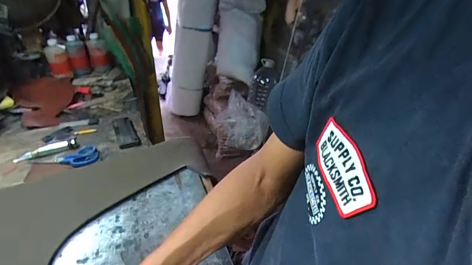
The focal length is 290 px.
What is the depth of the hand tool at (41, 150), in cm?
76.1
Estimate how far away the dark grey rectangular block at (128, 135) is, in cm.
83.7
